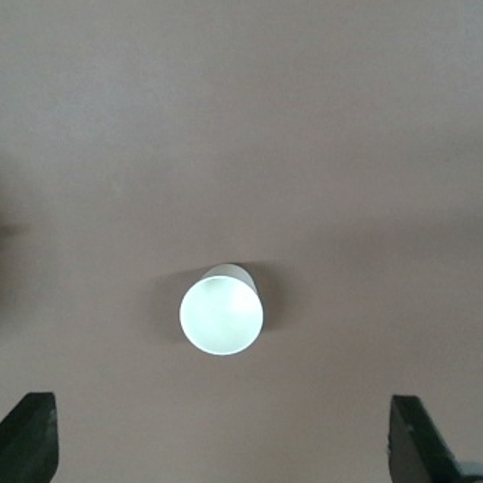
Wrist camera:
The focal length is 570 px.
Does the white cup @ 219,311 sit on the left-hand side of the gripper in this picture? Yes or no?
yes
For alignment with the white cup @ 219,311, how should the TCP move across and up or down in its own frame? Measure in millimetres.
The gripper should go 25 mm left and 57 mm down.
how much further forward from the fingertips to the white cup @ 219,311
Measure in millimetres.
Around 340 mm forward.
